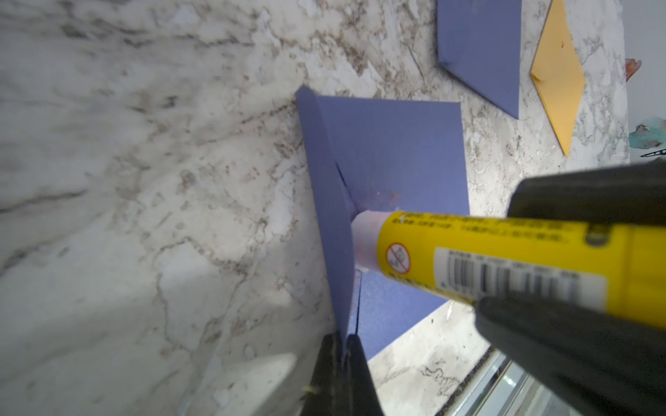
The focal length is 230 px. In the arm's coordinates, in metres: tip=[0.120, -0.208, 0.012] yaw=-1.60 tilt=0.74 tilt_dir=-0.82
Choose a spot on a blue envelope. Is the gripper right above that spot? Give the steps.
Blue envelope: at (385, 149)
Going straight down, the gripper lands at: (334, 342)
Offset right in the image ≈ 0.025 m
Offset up in the image ≈ 0.078 m
Image right, in the arm's axes = (cos(yaw), sin(yaw)) = (cos(-1.60), sin(-1.60)) = (-0.029, -1.000)
Image up, in the arm's axes = (-sin(yaw), cos(yaw)) = (1.000, -0.029)
Move = offset right × image right + offset up × image up = 0.025 × (-0.029, -1.000) + 0.078 × (1.000, -0.029) = (0.077, -0.027) m
New position = tip + move = (0.120, -0.208) + (0.077, -0.027) = (0.197, -0.235) m
Distance to move = √(0.077² + (-0.027)²) = 0.082 m
Lined up (within 0.02 m)? 0.082 ≥ 0.02, so no
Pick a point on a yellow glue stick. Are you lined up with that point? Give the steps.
Yellow glue stick: at (595, 266)
Going straight down, the gripper lands at: (334, 342)
Offset right in the image ≈ 0.011 m
Offset up in the image ≈ 0.040 m
Image right, in the arm's axes = (cos(yaw), sin(yaw)) = (cos(-1.60), sin(-1.60)) = (-0.029, -1.000)
Image up, in the arm's axes = (-sin(yaw), cos(yaw)) = (1.000, -0.029)
Move = offset right × image right + offset up × image up = 0.011 × (-0.029, -1.000) + 0.040 × (1.000, -0.029) = (0.040, -0.012) m
New position = tip + move = (0.120, -0.208) + (0.040, -0.012) = (0.160, -0.220) m
Distance to move = √(0.040² + (-0.012)²) = 0.042 m
Lined up (within 0.02 m)? 0.042 ≥ 0.02, so no
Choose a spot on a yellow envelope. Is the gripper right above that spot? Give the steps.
Yellow envelope: at (558, 77)
Going straight down, the gripper lands at: (334, 342)
Offset right in the image ≈ 0.261 m
Offset up in the image ≈ 0.182 m
Image right, in the arm's axes = (cos(yaw), sin(yaw)) = (cos(-1.60), sin(-1.60)) = (-0.029, -1.000)
Image up, in the arm's axes = (-sin(yaw), cos(yaw)) = (1.000, -0.029)
Move = offset right × image right + offset up × image up = 0.261 × (-0.029, -1.000) + 0.182 × (1.000, -0.029) = (0.174, -0.266) m
New position = tip + move = (0.120, -0.208) + (0.174, -0.266) = (0.294, -0.474) m
Distance to move = √(0.174² + (-0.266)²) = 0.318 m
Lined up (within 0.02 m)? 0.318 ≥ 0.02, so no
